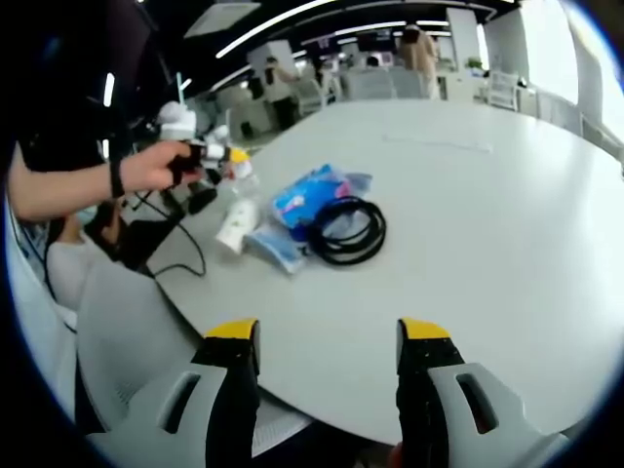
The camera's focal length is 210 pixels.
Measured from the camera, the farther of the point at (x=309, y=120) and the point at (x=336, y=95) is the point at (x=336, y=95).
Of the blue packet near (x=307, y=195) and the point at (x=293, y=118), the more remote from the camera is the point at (x=293, y=118).
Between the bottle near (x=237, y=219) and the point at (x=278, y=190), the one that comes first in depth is the bottle near (x=237, y=219).
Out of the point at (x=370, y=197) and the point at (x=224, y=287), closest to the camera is the point at (x=224, y=287).
